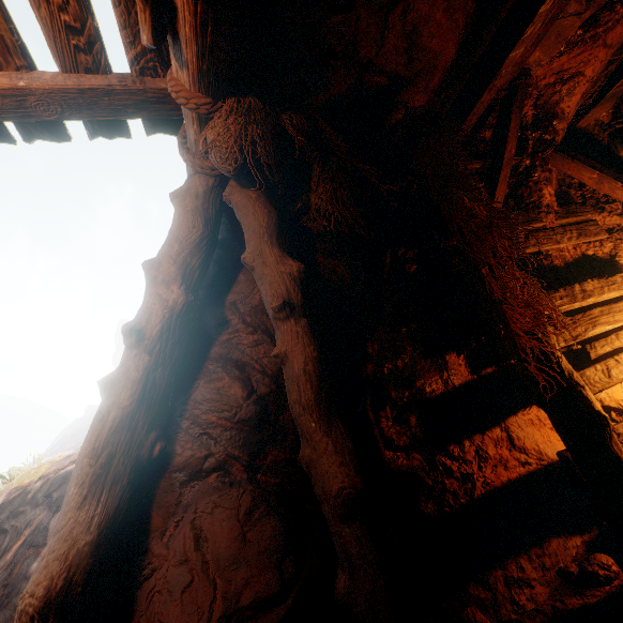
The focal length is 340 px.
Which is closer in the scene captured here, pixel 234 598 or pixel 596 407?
pixel 234 598

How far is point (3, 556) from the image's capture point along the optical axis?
3.60m

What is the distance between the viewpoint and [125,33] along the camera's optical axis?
7.81 ft

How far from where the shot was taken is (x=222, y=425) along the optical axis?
96.1 inches

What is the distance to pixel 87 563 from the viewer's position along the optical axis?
1.82m

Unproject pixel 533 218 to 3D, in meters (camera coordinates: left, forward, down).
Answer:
(-2.53, 3.87, -1.06)

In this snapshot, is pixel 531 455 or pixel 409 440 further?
pixel 531 455

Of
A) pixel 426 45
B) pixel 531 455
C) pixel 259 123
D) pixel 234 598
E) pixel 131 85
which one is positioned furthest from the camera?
pixel 531 455

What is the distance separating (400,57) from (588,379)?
10.9 ft

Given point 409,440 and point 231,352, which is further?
point 409,440

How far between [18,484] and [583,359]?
23.4ft

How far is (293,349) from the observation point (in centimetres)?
242

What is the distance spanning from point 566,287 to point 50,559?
15.2 ft

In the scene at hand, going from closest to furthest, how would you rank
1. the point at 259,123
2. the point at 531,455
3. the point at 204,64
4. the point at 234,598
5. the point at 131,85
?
1. the point at 234,598
2. the point at 204,64
3. the point at 259,123
4. the point at 131,85
5. the point at 531,455

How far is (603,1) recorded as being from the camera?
2.99 metres

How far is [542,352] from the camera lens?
2736 millimetres

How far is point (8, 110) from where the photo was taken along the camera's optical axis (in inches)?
98.2

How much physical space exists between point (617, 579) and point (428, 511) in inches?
59.0

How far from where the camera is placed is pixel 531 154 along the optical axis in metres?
3.84

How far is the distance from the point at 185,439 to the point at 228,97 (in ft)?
7.97

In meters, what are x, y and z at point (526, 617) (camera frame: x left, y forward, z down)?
(-1.58, 2.48, 2.25)

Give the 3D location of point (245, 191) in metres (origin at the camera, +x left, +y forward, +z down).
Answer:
(0.57, 2.97, -1.04)

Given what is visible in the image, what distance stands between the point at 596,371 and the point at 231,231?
376 centimetres
